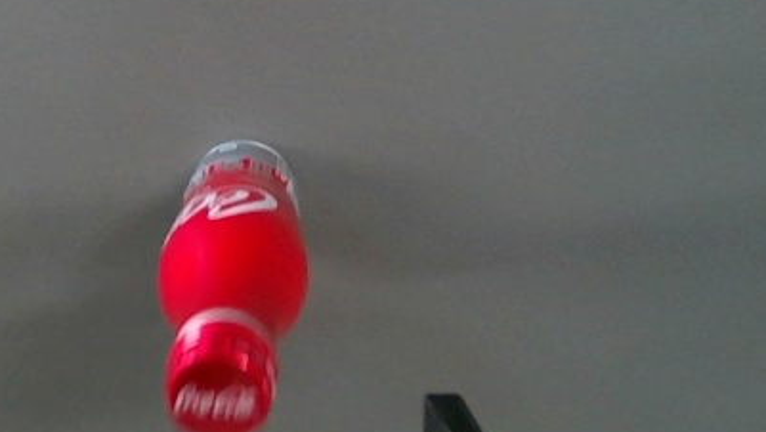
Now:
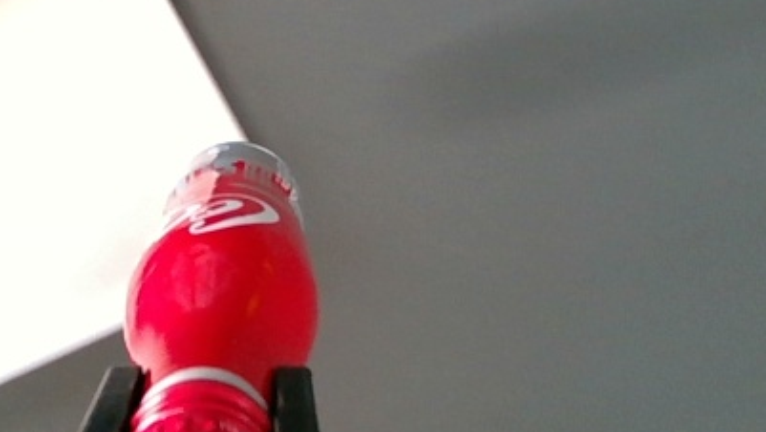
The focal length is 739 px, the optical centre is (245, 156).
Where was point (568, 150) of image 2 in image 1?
[208, 154]
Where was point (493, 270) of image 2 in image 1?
[82, 294]
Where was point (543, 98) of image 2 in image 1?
[187, 73]
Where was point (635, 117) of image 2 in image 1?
[302, 134]
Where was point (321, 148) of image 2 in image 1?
out of view
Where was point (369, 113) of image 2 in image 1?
out of view
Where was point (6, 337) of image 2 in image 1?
out of view
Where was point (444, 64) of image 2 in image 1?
out of view
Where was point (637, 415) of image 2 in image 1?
out of view
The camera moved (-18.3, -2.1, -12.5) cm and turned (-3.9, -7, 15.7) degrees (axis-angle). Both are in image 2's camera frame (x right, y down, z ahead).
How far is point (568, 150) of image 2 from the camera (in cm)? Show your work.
Same point in image 1: (208, 154)
Lens distortion: small
Without the rotation = (208, 154) rotated by (3.9, 7, -15.7) degrees = (291, 102)
Parallax in x = 291 - 568 = -277 px
Pixels from centre = 291 - 245 = 46 px
Depth = (focal length * move right - pixels from centre * move ahead) / parallax = (739 * (-18.3) - 46 * (-12.5)) / (-277) = (-13523.7 - (-575)) / (-277) = -12948.7 / (-277) = 46.7 cm
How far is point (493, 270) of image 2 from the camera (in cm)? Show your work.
Same point in image 1: (82, 294)
Lens distortion: small
Without the rotation = (82, 294) rotated by (3.9, 7, -15.7) degrees = (210, 267)
Parallax in x = 210 - 493 = -283 px
Pixels from centre = 210 - 245 = -35 px
Depth = (focal length * move right - pixels from centre * move ahead) / parallax = (739 * (-18.3) - (-35) * (-12.5)) / (-283) = (-13523.7 - 437.5) / (-283) = -13961.2 / (-283) = 49.3 cm
